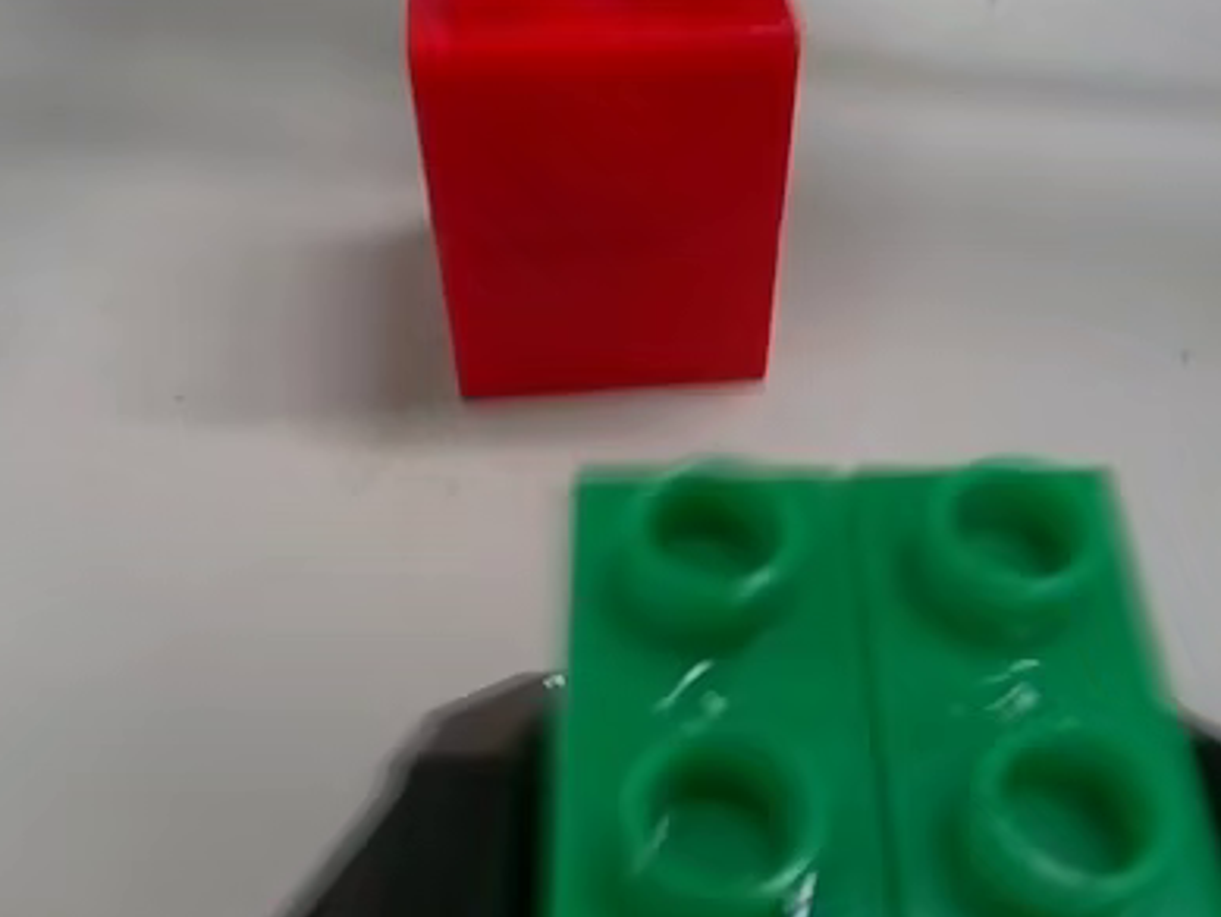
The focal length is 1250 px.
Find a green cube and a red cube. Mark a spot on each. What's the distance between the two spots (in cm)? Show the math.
Green cube: pixel (889, 770), depth ~ 6.7 cm
Red cube: pixel (601, 133), depth ~ 10.1 cm
Offset across the image ~ 5.2 cm
Depth offset = 10.1 - 6.7 = 3.4 cm
Total distance = sqrt(offset across the image**2 + depth offset**2) = sqrt(5.2**2 + 3.4**2) = 6.2 cm
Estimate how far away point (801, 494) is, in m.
0.073
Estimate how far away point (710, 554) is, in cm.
7.5
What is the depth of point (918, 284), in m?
0.133
